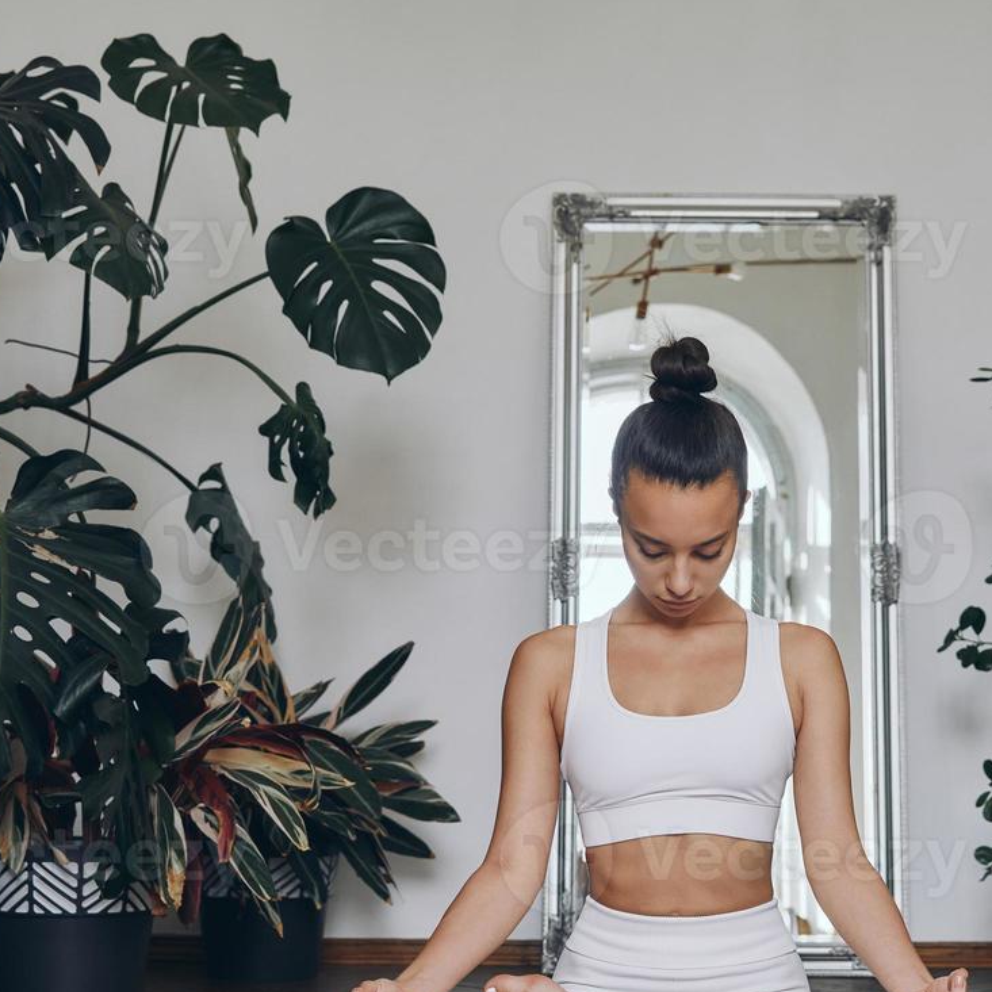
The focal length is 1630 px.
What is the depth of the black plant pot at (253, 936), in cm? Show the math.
Edge pixels: (201, 940), (323, 940)
True size ≈ 24.8 cm
Apparent size = 323 − 201 = 122 px
Distance from the camera = focal length × true size ÷ apparent size = 1630 × 24.8 ÷ 122 = 331.3 cm
